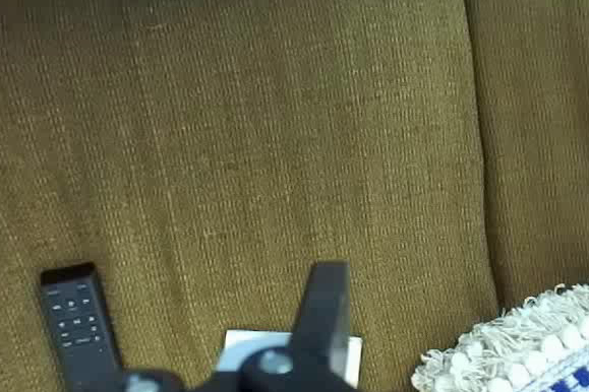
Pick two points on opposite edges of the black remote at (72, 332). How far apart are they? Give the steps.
True size ≈ 5.1 cm
Edge pixels: (51, 338), (110, 322)
Apparent size = √((110 − 51)² + (338 − 322)²) = 61 px
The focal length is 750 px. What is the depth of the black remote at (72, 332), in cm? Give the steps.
Depth = focal length × true size ÷ apparent size = 750 × 5.1 ÷ 61 = 62.7 cm
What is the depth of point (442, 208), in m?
0.698
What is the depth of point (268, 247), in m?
0.667
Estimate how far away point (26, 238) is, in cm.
63.7
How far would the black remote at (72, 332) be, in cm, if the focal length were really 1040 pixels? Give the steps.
Depth = focal length × true size ÷ apparent size = 1040 × 5.1 ÷ 61 = 87.0 cm
